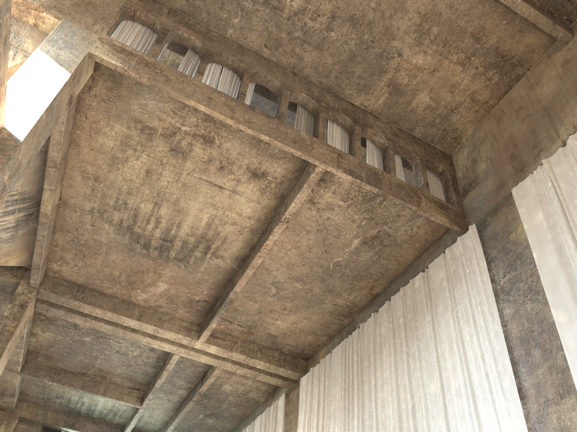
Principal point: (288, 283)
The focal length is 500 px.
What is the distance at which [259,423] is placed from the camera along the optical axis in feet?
57.3

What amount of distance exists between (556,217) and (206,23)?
25.6 ft

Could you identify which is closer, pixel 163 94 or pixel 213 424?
pixel 163 94

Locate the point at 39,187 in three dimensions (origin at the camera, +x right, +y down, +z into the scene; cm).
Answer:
(-559, -215, 1110)

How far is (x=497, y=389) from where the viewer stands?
804 centimetres

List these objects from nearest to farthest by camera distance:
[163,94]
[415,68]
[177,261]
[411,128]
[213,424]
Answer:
1. [163,94]
2. [415,68]
3. [411,128]
4. [177,261]
5. [213,424]

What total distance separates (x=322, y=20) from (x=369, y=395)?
8.20 m

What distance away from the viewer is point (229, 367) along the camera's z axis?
1557cm

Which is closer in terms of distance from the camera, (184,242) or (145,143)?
(145,143)

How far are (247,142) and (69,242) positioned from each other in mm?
5718

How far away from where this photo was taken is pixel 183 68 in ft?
31.7

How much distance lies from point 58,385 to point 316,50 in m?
14.0

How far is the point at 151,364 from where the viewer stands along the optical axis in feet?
55.5

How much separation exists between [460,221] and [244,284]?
5.30 metres

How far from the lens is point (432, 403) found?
937 cm

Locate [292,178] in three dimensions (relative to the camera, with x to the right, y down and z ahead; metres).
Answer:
(0.08, -2.21, 10.48)

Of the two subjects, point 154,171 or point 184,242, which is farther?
point 184,242

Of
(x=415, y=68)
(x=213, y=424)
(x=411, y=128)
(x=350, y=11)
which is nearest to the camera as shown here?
(x=350, y=11)

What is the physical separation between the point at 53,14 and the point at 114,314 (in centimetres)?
780

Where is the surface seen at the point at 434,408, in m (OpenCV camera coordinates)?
(2.73, 2.36, 9.29)

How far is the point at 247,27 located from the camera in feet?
33.9

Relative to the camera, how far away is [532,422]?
742 cm

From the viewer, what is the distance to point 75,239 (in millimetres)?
12423
